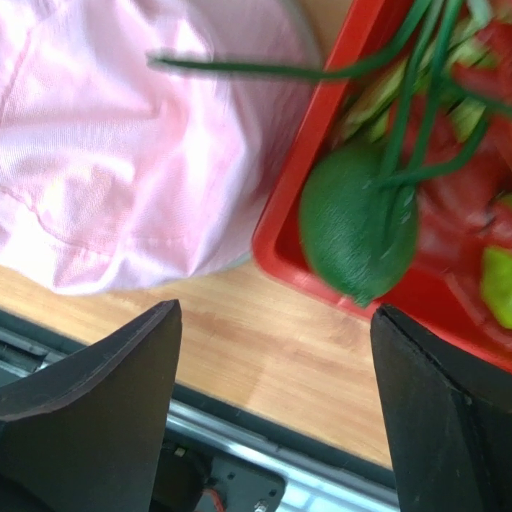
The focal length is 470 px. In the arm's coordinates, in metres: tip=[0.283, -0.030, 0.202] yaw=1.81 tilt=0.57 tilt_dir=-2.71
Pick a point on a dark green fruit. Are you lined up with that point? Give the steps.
Dark green fruit: pixel (358, 217)
Spot straight below the gripper: (299, 232)
Offset right in the picture ~ 0.029 m
Offset up in the picture ~ 0.012 m
Picture right, in the arm's axes = (cos(yaw), sin(yaw)) = (cos(1.81), sin(1.81)) = (-0.237, 0.972)
Picture up, in the arm's axes = (-sin(yaw), cos(yaw)) = (-0.972, -0.237)
Move = offset right * picture right + offset up * picture up = 0.029 * (-0.237, 0.972) + 0.012 * (-0.972, -0.237) = (-0.019, 0.025) m
Target = tip + move = (0.283, -0.030) + (-0.019, 0.025) = (0.264, -0.005) m
Length of the move = sqrt((-0.019)**2 + 0.025**2) = 0.031 m
Lined up (within 0.02 m)? 0.031 >= 0.02, so no
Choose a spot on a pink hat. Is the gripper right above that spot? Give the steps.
Pink hat: pixel (102, 159)
Spot straight below the gripper: (299, 232)
Offset right in the picture ~ -0.099 m
Offset up in the picture ~ 0.038 m
Picture right, in the arm's axes = (cos(yaw), sin(yaw)) = (cos(1.81), sin(1.81)) = (-0.237, 0.972)
Picture up, in the arm's axes = (-sin(yaw), cos(yaw)) = (-0.972, -0.237)
Move = offset right * picture right + offset up * picture up = -0.099 * (-0.237, 0.972) + 0.038 * (-0.972, -0.237) = (-0.013, -0.105) m
Target = tip + move = (0.283, -0.030) + (-0.013, -0.105) = (0.270, -0.135) m
Length of the move = sqrt((-0.013)**2 + (-0.105)**2) = 0.106 m
Lined up (within 0.02 m)? 0.106 >= 0.02, so no
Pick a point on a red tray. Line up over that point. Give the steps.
Red tray: pixel (420, 296)
Spot straight below the gripper: (299, 232)
Offset right in the picture ~ 0.071 m
Offset up in the picture ~ -0.051 m
Picture right, in the arm's axes = (cos(yaw), sin(yaw)) = (cos(1.81), sin(1.81)) = (-0.237, 0.972)
Picture up, in the arm's axes = (-sin(yaw), cos(yaw)) = (-0.972, -0.237)
Move = offset right * picture right + offset up * picture up = 0.071 * (-0.237, 0.972) + (-0.051) * (-0.972, -0.237) = (0.033, 0.081) m
Target = tip + move = (0.283, -0.030) + (0.033, 0.081) = (0.316, 0.051) m
Length of the move = sqrt(0.033**2 + 0.081**2) = 0.087 m
Lined up before moving (within 0.02 m)? 0.087 >= 0.02, so no
